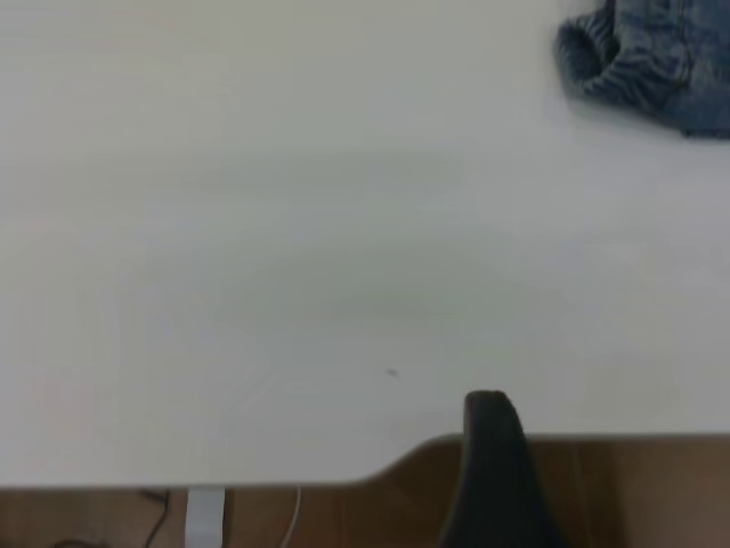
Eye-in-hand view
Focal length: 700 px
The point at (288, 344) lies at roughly 16.5in from the camera.
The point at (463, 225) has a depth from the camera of 17.9in.
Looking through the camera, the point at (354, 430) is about 15.5in away.
